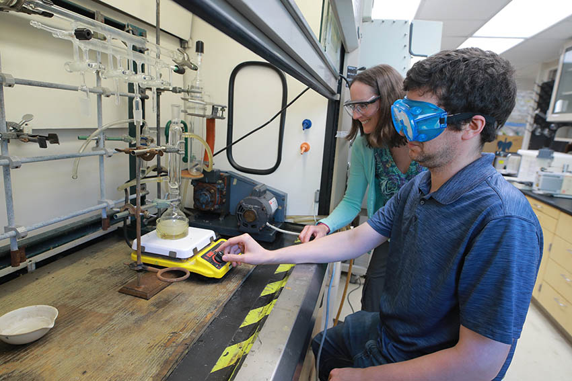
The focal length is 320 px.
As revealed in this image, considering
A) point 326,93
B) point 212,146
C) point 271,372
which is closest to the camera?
point 271,372

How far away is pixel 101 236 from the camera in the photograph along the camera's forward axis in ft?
4.53

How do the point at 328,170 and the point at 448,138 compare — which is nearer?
the point at 448,138

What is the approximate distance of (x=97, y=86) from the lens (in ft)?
3.70

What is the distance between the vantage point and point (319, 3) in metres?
1.87

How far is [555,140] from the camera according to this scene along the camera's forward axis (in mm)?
4523

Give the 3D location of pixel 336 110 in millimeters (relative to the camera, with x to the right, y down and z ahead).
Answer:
(328, -517, 2039)

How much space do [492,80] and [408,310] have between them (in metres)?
0.62

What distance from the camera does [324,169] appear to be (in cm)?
213

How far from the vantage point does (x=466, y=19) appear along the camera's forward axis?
367 cm

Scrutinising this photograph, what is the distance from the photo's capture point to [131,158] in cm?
154

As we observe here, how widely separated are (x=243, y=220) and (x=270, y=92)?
963 mm

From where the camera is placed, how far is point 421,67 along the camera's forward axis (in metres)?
0.81

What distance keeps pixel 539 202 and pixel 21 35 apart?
3.76 meters

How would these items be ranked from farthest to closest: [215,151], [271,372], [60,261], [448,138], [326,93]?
[215,151] → [326,93] → [60,261] → [448,138] → [271,372]

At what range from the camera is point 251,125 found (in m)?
2.13

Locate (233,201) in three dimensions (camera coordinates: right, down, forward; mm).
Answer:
(-298, 65, 1806)

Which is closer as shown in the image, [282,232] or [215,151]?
[282,232]

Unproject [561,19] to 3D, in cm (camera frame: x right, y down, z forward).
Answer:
(294, -182, 337)

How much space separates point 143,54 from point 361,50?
170 centimetres

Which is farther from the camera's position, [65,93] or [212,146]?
[212,146]

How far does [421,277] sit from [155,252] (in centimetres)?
88

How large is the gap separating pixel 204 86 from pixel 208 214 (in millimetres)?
890
